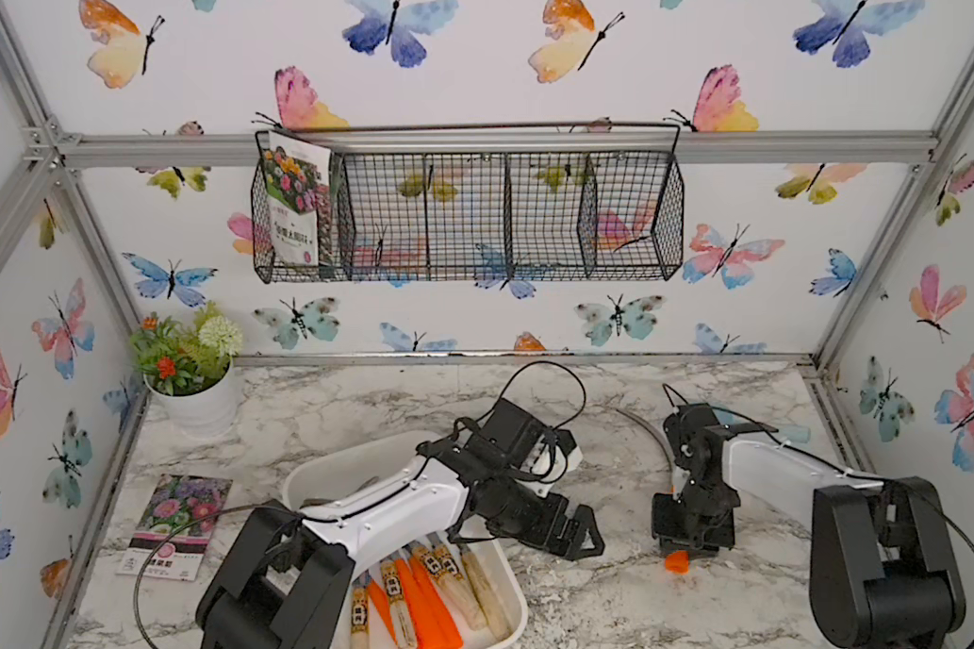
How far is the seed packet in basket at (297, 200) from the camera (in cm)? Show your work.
Physical span ≈ 15.9 cm
Endpoints: (297, 137), (297, 264)
Span in pixels = 264 − 137 = 127 px
Focal length ≈ 710 px
Depth = focal length × physical span / span in pixels = 710 × 15.9 / 127 = 88.9 cm
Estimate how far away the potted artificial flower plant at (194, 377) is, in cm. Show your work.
Physical span ≈ 18.0 cm
Endpoints: (181, 321), (206, 433)
Span in pixels = √((206 − 181)² + (433 − 321)²) = 115 px
Depth = focal length × physical span / span in pixels = 710 × 18.0 / 115 = 111.1 cm
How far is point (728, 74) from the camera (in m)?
0.91
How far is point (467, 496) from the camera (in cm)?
68.6
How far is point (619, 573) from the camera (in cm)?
97.8
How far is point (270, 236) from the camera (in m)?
0.97
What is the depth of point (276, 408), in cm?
116.7
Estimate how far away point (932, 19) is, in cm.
85.1
